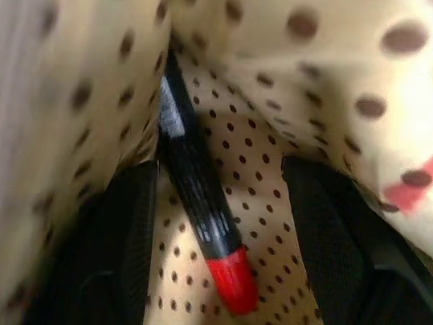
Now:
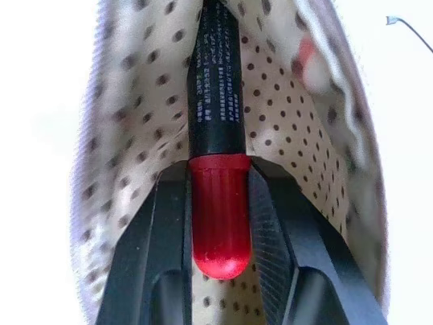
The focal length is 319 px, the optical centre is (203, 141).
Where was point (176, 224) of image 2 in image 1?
on the gripper
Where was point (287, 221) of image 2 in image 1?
on the gripper
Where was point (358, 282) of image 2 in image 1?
on the gripper
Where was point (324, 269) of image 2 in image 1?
on the gripper
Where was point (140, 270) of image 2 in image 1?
on the gripper
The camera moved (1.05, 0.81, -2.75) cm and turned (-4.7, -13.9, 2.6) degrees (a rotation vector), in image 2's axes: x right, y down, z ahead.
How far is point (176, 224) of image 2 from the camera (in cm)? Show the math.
Same point in image 1: it moves with the camera, so can't triangulate
Depth ≈ 6.6 cm
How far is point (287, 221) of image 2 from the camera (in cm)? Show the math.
Same point in image 1: it moves with the camera, so can't triangulate
Depth ≈ 6.5 cm
